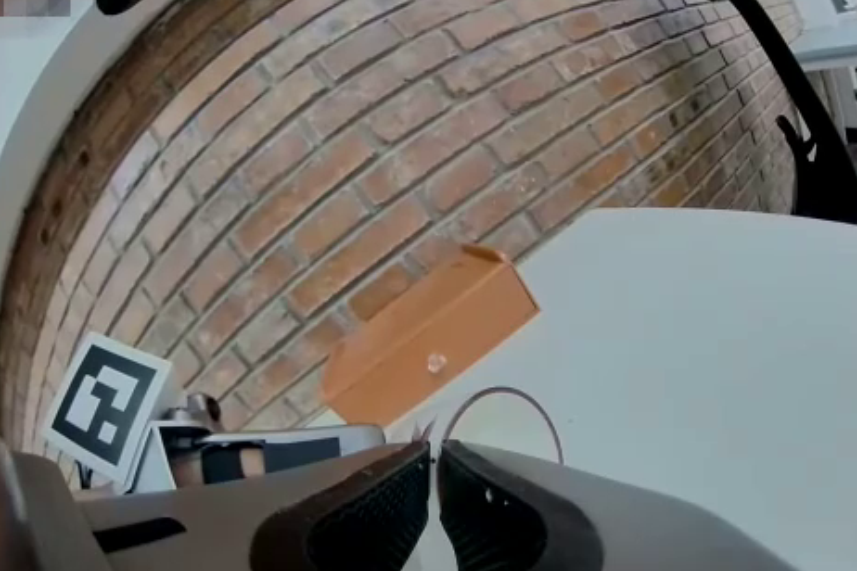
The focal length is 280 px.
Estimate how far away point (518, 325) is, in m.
0.287
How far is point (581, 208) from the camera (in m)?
0.415
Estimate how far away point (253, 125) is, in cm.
30.9
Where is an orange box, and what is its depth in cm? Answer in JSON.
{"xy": [433, 336], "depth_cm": 27.6}
